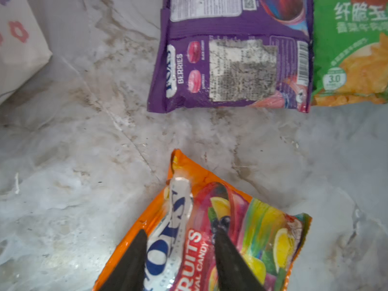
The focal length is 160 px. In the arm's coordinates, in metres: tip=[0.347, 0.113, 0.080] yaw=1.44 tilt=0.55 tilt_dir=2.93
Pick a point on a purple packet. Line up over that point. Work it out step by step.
Purple packet: pixel (229, 63)
Spot straight below the gripper: (177, 222)
Error right in the picture ≈ 0.045 m
Error up in the picture ≈ 0.119 m
Picture right, in the arm's axes = (cos(yaw), sin(yaw)) = (cos(1.44), sin(1.44)) = (0.130, 0.991)
Picture up, in the arm's axes = (-sin(yaw), cos(yaw)) = (-0.991, 0.130)
Move = error right × picture right + error up × picture up = 0.045 × (0.130, 0.991) + 0.119 × (-0.991, 0.130) = (-0.112, 0.060) m
Goal = tip + move = (0.347, 0.113) + (-0.112, 0.060) = (0.235, 0.173) m
Length of the move = √((-0.112)² + 0.060²) = 0.127 m
Lined up already (within 0.02 m)? 0.127 ≥ 0.02, so no
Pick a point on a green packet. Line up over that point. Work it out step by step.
Green packet: pixel (364, 50)
Spot straight below the gripper: (177, 222)
Error right in the picture ≈ 0.173 m
Error up in the picture ≈ 0.136 m
Picture right, in the arm's axes = (cos(yaw), sin(yaw)) = (cos(1.44), sin(1.44)) = (0.130, 0.991)
Picture up, in the arm's axes = (-sin(yaw), cos(yaw)) = (-0.991, 0.130)
Move = error right × picture right + error up × picture up = 0.173 × (0.130, 0.991) + 0.136 × (-0.991, 0.130) = (-0.112, 0.189) m
Goal = tip + move = (0.347, 0.113) + (-0.112, 0.189) = (0.235, 0.302) m
Length of the move = √((-0.112)² + 0.189²) = 0.220 m
Lined up already (within 0.02 m)? 0.220 ≥ 0.02, so no
